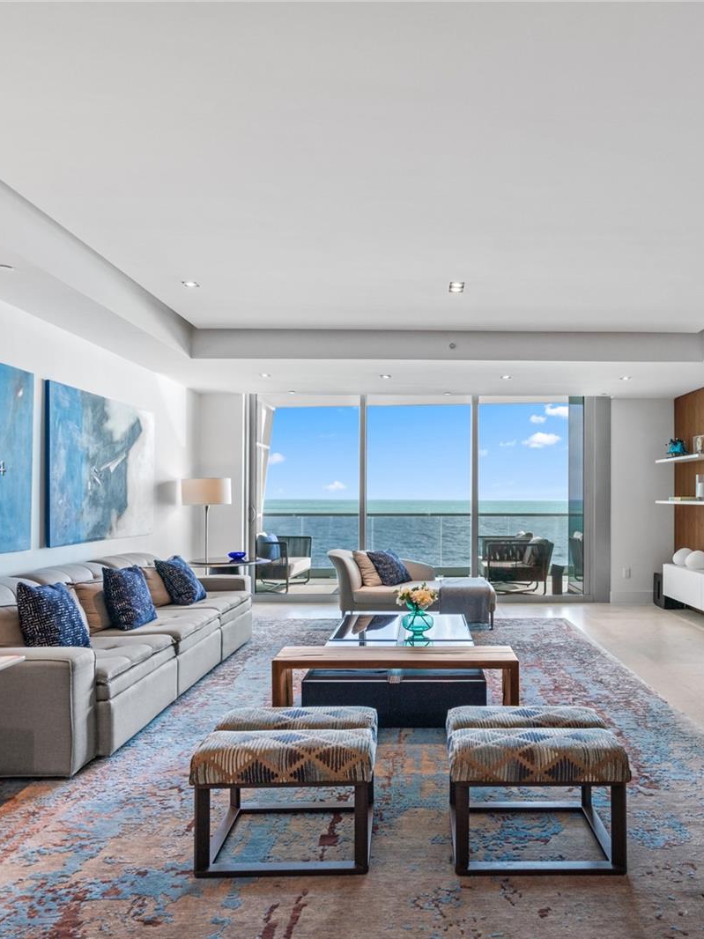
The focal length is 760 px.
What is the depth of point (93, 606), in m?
4.648
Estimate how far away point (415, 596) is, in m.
4.480
